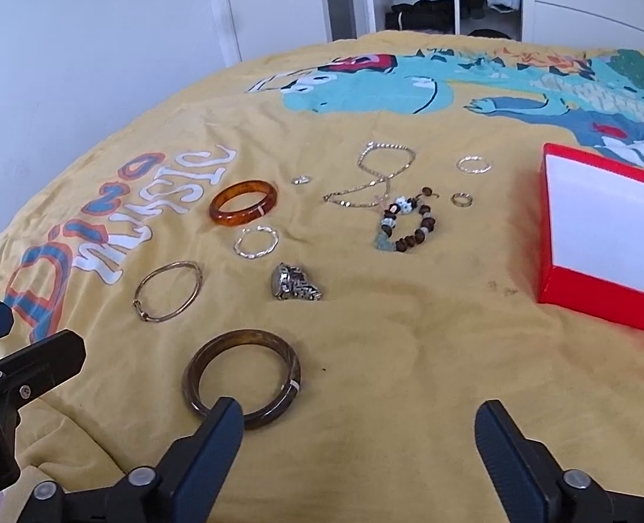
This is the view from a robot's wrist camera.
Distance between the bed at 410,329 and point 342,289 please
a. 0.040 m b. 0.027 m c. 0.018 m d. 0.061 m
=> d.
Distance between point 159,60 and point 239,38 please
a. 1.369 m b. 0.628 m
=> b.
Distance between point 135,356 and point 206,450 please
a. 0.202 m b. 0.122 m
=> a.
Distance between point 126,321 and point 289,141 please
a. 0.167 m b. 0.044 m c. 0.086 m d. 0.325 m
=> d.
